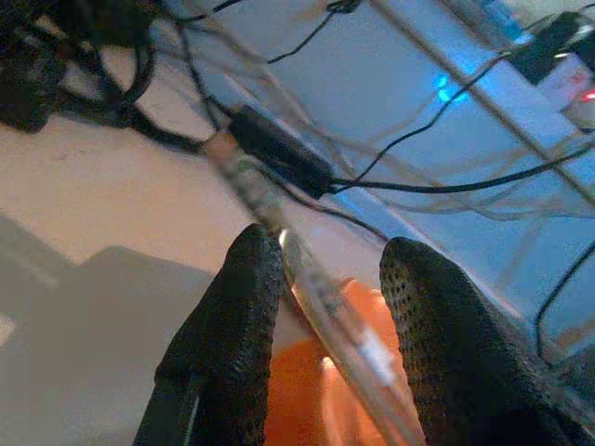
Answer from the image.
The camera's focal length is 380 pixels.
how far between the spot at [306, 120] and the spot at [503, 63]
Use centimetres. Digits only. 22.0
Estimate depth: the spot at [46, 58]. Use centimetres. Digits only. 23.0
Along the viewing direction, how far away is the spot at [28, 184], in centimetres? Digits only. 19.2
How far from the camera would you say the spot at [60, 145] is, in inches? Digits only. 9.0
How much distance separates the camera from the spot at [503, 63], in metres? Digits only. 0.383
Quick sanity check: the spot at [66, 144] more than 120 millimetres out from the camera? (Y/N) Y
